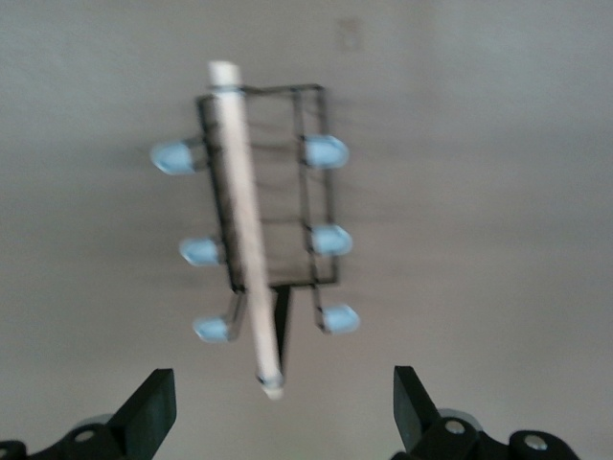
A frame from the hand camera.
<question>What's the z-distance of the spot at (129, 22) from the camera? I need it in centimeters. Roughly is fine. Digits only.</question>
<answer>36</answer>
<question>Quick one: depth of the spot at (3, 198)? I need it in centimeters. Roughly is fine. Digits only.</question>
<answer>42</answer>
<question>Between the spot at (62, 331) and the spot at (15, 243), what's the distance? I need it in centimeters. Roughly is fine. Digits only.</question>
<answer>13</answer>
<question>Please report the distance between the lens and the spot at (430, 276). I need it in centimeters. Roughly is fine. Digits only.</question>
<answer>46</answer>
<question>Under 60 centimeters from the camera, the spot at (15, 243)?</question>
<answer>Yes</answer>
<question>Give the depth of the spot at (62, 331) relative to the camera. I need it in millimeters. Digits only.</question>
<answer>486</answer>
